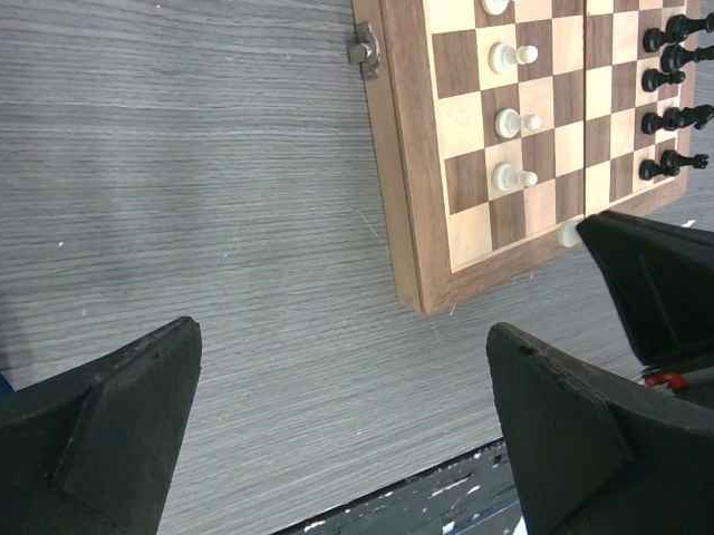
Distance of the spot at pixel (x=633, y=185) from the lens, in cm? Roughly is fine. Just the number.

36

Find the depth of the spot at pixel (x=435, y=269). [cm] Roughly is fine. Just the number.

27

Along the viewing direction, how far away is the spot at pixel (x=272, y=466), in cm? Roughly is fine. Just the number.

27

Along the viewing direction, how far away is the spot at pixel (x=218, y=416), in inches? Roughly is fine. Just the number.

10

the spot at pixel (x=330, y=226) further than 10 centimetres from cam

Yes

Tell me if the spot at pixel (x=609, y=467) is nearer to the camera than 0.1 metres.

Yes

